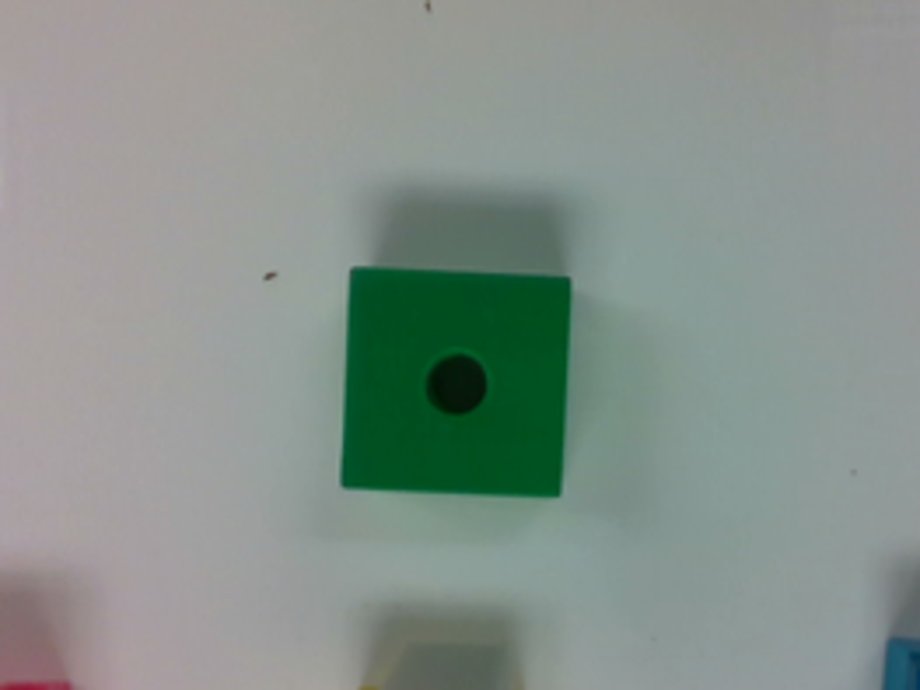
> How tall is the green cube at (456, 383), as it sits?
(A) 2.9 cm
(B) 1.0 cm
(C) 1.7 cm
A
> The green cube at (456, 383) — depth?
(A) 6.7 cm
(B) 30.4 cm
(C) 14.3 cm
B
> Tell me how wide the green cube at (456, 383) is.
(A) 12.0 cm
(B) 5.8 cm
B
